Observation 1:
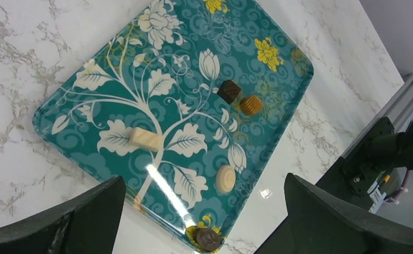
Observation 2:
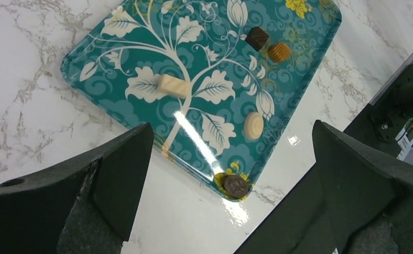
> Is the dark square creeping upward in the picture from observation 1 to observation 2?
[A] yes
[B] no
A
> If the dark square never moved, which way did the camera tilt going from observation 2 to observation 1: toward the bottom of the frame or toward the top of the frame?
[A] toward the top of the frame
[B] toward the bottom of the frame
A
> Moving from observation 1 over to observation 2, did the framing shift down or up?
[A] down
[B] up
A
